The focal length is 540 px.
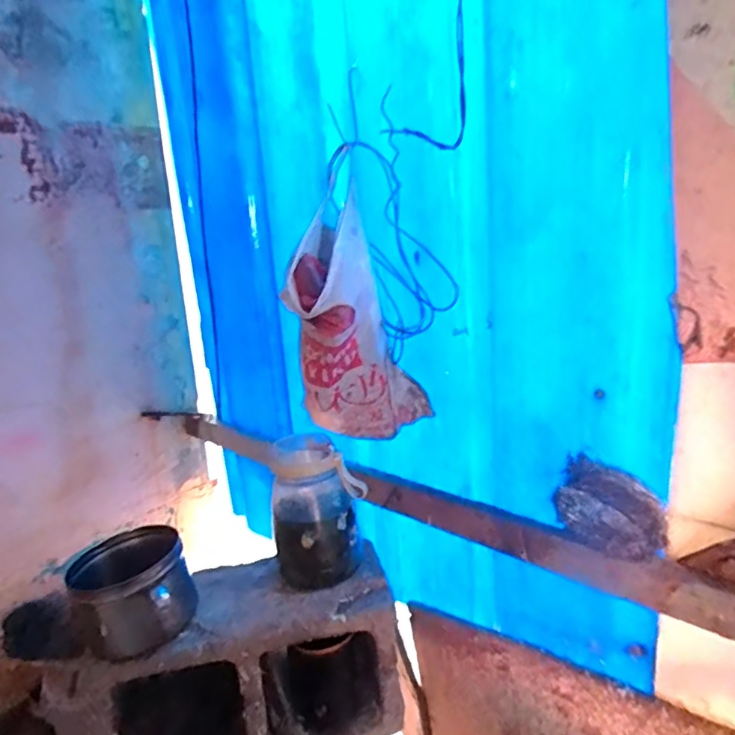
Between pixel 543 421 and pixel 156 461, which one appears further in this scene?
pixel 156 461

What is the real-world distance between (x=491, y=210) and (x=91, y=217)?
0.785 metres

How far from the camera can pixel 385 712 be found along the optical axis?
0.701 metres

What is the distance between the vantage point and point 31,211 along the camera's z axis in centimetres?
96.2

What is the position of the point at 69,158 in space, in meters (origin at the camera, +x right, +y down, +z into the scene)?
(-0.554, -0.390, 1.002)

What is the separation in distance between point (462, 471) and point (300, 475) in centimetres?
24.1

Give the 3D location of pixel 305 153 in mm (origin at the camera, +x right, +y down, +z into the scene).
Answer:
(-97, -335, 841)

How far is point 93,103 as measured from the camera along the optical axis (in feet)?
3.335

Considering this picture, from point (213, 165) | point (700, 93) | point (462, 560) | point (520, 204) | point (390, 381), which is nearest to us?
point (700, 93)

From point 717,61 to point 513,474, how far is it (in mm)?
497

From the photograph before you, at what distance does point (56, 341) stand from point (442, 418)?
72.2cm

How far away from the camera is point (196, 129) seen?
99.1 centimetres

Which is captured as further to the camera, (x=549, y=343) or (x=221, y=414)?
(x=221, y=414)

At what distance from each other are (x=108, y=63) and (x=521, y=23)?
34.54 inches

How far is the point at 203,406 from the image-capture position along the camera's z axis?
51.20 inches

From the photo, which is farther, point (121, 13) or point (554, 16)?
point (121, 13)

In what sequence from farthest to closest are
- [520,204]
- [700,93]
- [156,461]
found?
[156,461] > [520,204] > [700,93]

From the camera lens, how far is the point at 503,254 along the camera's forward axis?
655 millimetres

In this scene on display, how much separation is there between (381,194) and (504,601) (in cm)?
61.2

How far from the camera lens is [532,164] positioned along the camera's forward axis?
1.978 ft

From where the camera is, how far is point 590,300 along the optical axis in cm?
59.2

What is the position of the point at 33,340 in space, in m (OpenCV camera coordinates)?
(-0.602, -0.048, 0.968)

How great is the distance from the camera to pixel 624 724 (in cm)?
66.8
